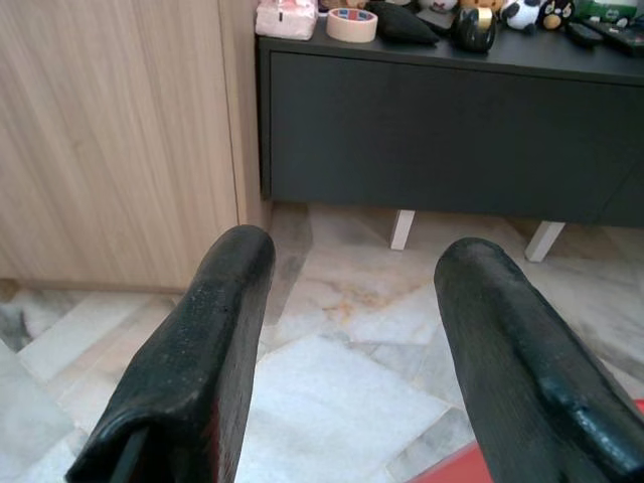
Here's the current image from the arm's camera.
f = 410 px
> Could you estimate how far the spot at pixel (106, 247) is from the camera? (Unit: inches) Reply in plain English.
The camera sees the spot at pixel (106, 247) at a depth of 31.0 inches.
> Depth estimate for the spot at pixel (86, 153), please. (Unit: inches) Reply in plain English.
The spot at pixel (86, 153) appears at a camera distance of 25.3 inches.
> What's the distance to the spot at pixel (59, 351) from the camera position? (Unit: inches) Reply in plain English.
The spot at pixel (59, 351) is at a depth of 33.0 inches.
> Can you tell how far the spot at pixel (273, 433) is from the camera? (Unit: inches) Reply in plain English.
Along the camera's viewing axis, the spot at pixel (273, 433) is 29.9 inches out.
